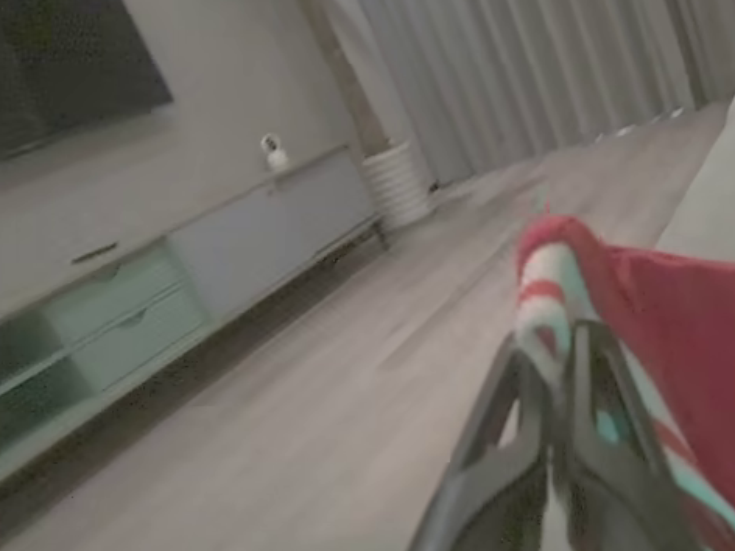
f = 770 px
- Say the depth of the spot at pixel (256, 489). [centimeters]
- 168.3 cm
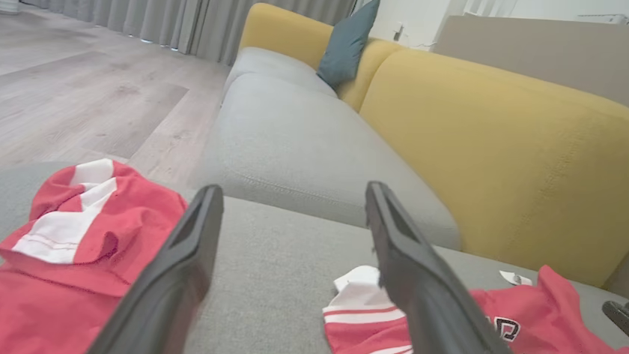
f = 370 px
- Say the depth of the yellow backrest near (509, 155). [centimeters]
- 78.3 cm
